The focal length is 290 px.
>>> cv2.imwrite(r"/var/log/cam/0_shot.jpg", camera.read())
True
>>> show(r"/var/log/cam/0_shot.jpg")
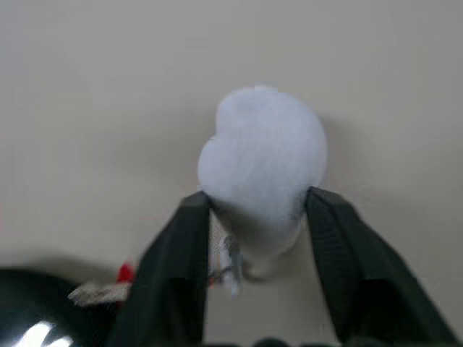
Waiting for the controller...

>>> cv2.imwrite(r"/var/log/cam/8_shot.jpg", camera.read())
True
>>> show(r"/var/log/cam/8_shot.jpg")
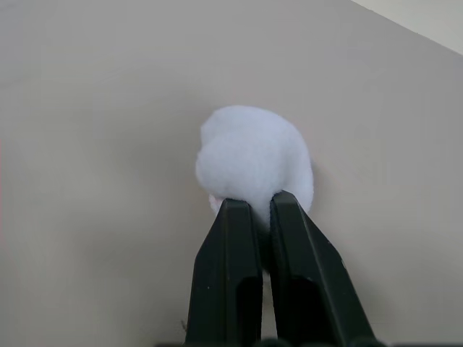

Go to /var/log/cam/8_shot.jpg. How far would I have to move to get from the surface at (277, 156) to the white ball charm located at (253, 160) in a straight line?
0.009 m
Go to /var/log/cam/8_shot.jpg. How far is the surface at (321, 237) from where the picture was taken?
0.068 m
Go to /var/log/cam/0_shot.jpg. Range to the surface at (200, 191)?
0.093 m
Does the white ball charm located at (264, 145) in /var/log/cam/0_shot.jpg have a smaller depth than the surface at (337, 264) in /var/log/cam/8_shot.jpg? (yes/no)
No
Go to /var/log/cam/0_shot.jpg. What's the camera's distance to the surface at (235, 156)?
0.087 m
